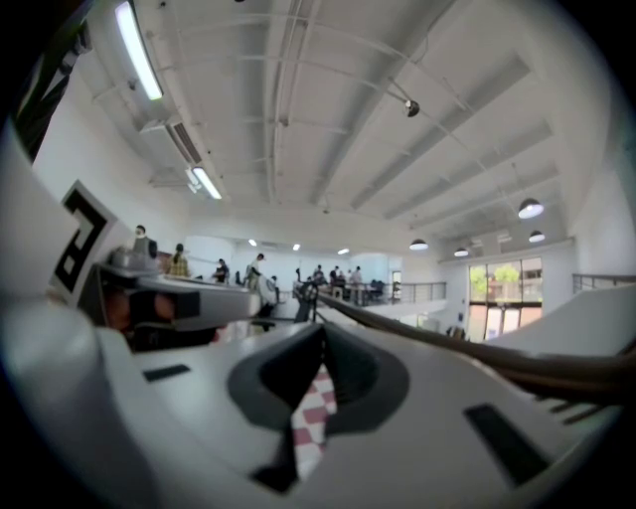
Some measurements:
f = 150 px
1. At what distance from the camera does the surface at 267,145 appear?
around 2.38 m
2. At what distance from the camera does the surface at 252,252 appear?
around 5.06 m
3. At what distance from the camera does the surface at 278,186 appear?
around 3.90 m
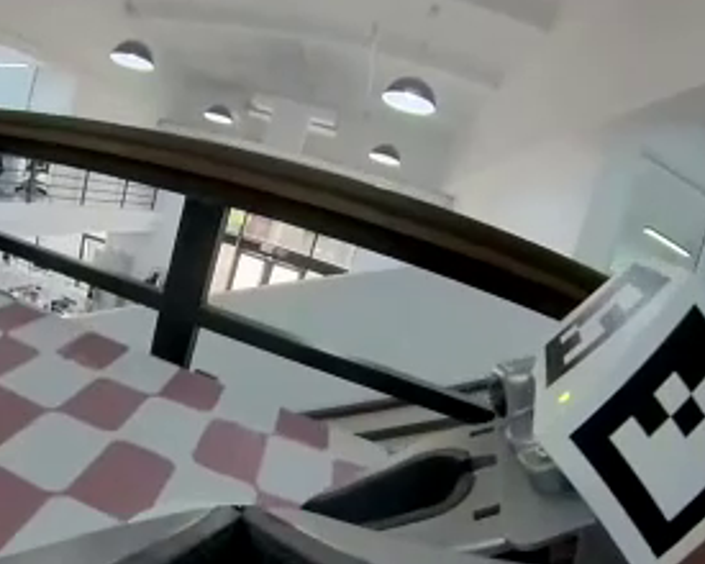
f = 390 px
4. At what distance from the camera does the surface at 6,475 appear?
around 0.18 m
5. At what distance from the camera does the surface at 290,216 appear?
around 0.48 m
6. At what distance from the camera does the surface at 96,134 appear?
around 0.46 m
